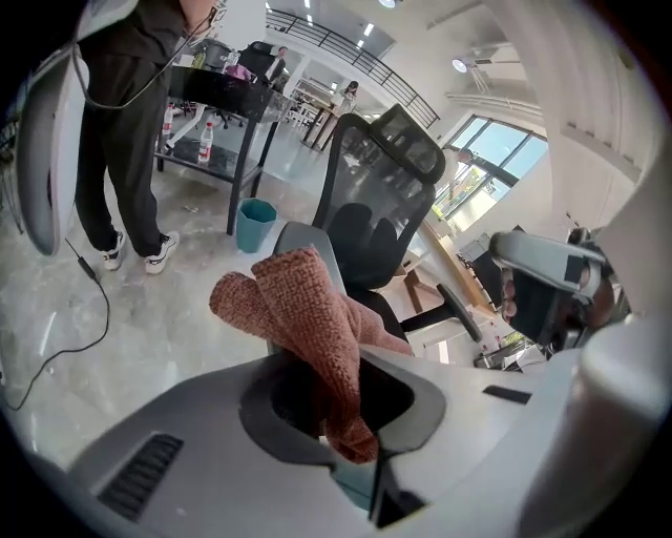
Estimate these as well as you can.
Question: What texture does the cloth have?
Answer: The cloth has a bumpy, waffle-like texture.

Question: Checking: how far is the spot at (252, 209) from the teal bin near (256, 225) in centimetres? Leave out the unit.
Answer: 19

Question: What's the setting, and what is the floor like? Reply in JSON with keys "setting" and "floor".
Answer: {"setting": "bright indoor office or workshop", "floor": "shiny, pale grey, marble-like"}

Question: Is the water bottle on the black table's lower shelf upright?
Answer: Yes, the bottle is standing upright.

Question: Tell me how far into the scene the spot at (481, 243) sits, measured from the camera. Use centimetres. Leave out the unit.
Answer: 265

